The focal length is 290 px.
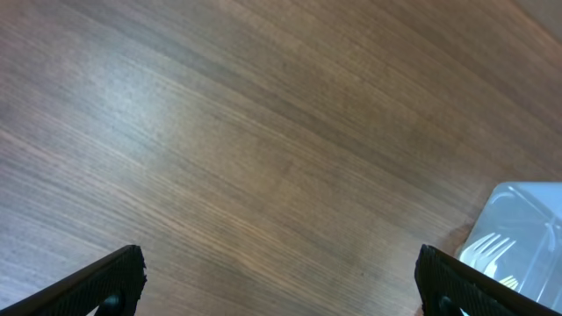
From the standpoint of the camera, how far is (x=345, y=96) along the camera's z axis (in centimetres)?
26.2

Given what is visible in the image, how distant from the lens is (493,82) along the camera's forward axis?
0.301m

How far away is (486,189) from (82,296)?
0.346 metres

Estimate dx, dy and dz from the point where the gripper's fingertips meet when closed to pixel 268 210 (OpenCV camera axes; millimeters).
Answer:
(-11, 10, 148)

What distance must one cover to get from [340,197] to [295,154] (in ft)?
0.187

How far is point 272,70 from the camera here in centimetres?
24.8

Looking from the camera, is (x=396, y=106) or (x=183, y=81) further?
(x=396, y=106)

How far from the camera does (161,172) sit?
0.740 feet

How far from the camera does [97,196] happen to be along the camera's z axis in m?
0.215

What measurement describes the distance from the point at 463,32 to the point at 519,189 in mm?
176

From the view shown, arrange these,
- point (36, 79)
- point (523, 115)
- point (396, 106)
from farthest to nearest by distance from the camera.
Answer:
point (523, 115), point (396, 106), point (36, 79)

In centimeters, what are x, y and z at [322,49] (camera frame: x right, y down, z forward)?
(3.7, -10.0, 25.9)

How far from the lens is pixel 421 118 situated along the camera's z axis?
0.280 m

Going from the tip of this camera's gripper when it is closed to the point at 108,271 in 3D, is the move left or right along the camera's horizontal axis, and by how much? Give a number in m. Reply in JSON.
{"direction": "left", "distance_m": 0.046}

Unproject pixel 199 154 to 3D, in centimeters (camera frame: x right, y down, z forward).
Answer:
(-6.7, -0.3, 23.2)

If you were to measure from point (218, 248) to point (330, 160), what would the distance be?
12.3cm

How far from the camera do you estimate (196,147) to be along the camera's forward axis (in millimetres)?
232

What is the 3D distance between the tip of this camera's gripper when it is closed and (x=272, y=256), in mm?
156

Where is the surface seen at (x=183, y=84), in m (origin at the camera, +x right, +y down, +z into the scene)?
(-0.080, -0.060, 0.231)

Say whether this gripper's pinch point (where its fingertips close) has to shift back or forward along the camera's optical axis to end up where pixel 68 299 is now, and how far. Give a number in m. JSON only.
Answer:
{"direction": "back", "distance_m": 0.032}

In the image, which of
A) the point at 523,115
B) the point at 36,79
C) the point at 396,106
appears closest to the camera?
the point at 36,79

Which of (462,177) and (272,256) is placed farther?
(462,177)

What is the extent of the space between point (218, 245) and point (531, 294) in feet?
1.106

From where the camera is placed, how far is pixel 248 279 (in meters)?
0.238

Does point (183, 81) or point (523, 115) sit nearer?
point (183, 81)

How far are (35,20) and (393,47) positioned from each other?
0.980 feet

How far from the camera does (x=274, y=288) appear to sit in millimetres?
243
